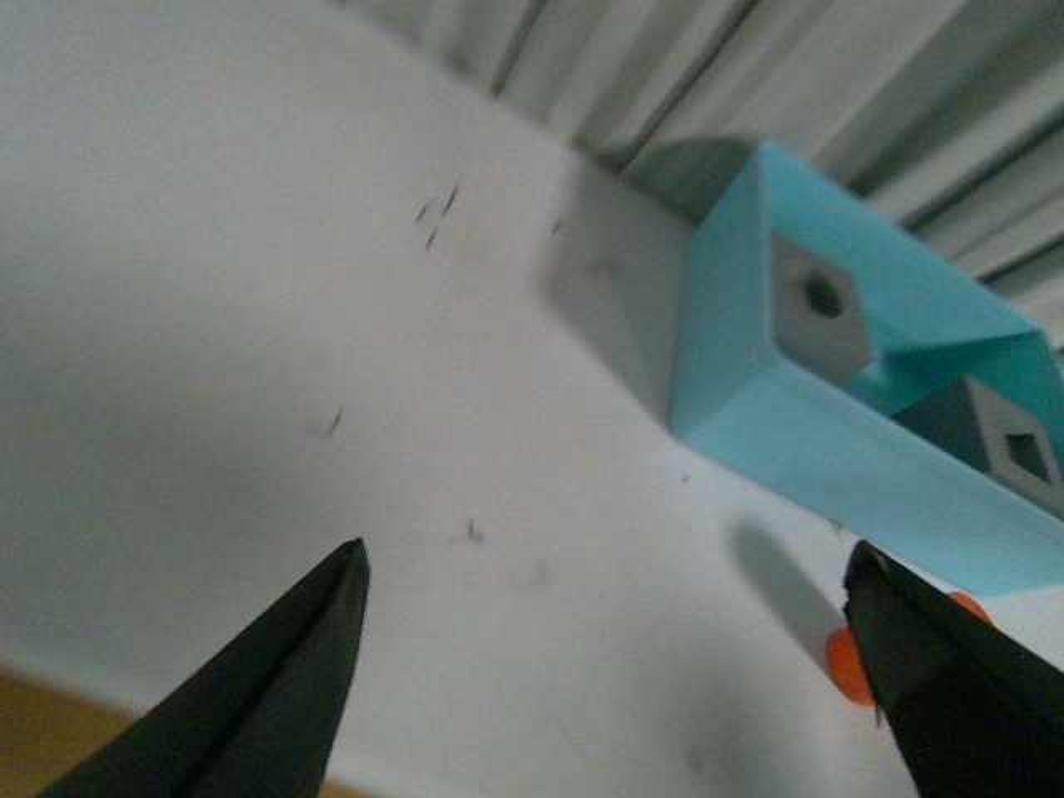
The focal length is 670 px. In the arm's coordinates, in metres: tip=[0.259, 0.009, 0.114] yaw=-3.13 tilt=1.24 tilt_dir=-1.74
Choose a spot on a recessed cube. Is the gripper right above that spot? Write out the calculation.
Recessed cube: pixel (822, 333)
Where the gripper would land: (281, 776)
Offset right in the image ≈ 0.261 m
Offset up in the image ≈ 0.264 m
Image right, in the arm's axes = (cos(yaw), sin(yaw)) = (cos(-3.13), sin(-3.13)) = (-1.000, -0.012)
Image up, in the arm's axes = (-sin(yaw), cos(yaw)) = (0.012, -1.000)
Move = offset right × image right + offset up × image up = 0.261 × (-1.000, -0.012) + 0.264 × (0.012, -1.000) = (-0.258, -0.267) m
Goal = tip + move = (0.259, 0.009) + (-0.258, -0.267) = (0.001, -0.258) m
Length of the move = √((-0.258)² + (-0.267)²) = 0.371 m
Lined up (within 0.02 m)? 0.371 ≥ 0.02, so no
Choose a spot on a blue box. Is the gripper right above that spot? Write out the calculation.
Blue box: pixel (818, 441)
Where the gripper would land: (281, 776)
Offset right in the image ≈ 0.257 m
Offset up in the image ≈ 0.191 m
Image right, in the arm's axes = (cos(yaw), sin(yaw)) = (cos(-3.13), sin(-3.13)) = (-1.000, -0.012)
Image up, in the arm's axes = (-sin(yaw), cos(yaw)) = (0.012, -1.000)
Move = offset right × image right + offset up × image up = 0.257 × (-1.000, -0.012) + 0.191 × (0.012, -1.000) = (-0.255, -0.194) m
Goal = tip + move = (0.259, 0.009) + (-0.255, -0.194) = (0.004, -0.185) m
Length of the move = √((-0.255)² + (-0.194)²) = 0.320 m
Lined up (within 0.02 m)? 0.320 ≥ 0.02, so no
